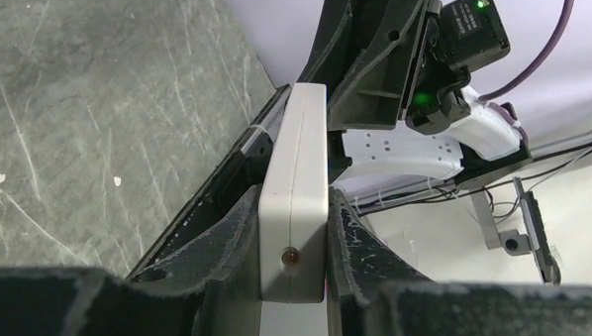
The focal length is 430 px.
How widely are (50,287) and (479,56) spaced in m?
0.38

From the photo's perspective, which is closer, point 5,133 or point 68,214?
point 5,133

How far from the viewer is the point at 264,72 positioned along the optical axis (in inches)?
31.01

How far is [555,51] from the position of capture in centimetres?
73.1

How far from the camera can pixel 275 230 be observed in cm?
10.2

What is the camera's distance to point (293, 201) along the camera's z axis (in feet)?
0.38

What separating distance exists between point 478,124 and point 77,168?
1.420ft

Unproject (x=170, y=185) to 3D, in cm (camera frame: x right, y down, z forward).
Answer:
(-14.2, 2.0, 49.3)

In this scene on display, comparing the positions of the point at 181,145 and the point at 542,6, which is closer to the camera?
the point at 181,145

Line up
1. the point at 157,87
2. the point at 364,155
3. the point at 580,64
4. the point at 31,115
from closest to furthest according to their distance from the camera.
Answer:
the point at 31,115, the point at 157,87, the point at 364,155, the point at 580,64

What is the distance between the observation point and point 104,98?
17.57 inches

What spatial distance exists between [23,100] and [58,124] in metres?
0.03

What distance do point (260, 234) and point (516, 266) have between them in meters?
1.19

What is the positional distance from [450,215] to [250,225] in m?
1.06

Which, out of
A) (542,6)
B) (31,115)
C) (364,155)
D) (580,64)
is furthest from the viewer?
(580,64)

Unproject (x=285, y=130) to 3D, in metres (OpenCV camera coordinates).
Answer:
(-0.004, -0.015, 0.166)

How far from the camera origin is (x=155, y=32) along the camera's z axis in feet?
1.80

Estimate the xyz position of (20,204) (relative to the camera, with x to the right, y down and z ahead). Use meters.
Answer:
(-0.216, 0.028, 0.344)

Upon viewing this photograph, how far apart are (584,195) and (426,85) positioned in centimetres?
86.3

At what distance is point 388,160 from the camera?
569mm

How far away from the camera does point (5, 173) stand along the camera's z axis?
34.1cm

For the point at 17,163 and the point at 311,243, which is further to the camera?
the point at 17,163

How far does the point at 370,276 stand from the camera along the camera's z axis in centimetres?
7.7
